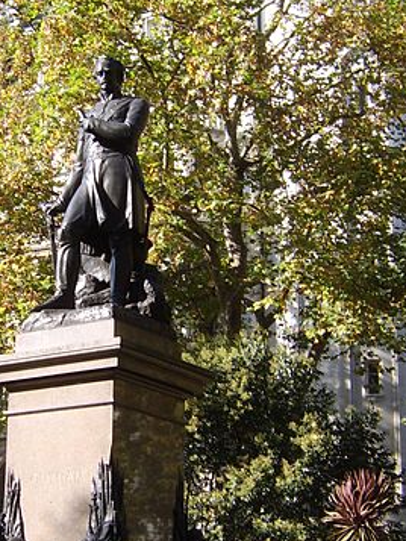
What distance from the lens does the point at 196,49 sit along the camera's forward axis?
2557 cm

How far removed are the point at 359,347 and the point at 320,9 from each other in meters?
8.52

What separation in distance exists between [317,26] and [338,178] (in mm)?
3537

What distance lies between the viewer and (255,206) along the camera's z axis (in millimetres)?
26080

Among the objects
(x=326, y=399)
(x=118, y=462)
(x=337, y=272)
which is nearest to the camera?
(x=118, y=462)

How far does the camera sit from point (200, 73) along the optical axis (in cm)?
2612

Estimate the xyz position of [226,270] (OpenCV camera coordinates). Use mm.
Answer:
(487, 0, 27791)

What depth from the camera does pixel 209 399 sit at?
2820cm

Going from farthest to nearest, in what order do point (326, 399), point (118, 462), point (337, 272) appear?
point (326, 399) > point (337, 272) > point (118, 462)

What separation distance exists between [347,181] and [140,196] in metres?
14.5

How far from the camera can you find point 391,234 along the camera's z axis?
2755cm

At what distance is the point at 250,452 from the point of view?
94.2 feet

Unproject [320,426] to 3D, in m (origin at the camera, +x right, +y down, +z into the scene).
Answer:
(2.50, 3.34, 28.51)

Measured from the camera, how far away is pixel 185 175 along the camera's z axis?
86.0 ft

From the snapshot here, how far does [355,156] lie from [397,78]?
2295 millimetres

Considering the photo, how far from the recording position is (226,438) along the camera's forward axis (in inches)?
1134

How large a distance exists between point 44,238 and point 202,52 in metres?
4.87

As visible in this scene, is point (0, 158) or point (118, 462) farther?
point (0, 158)

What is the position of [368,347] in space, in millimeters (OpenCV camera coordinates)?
(3844, 1796, 31060)

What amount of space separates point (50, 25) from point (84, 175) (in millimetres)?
14624

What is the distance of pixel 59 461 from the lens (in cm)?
1132

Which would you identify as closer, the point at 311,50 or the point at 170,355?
the point at 170,355

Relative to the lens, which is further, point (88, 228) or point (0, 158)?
point (0, 158)
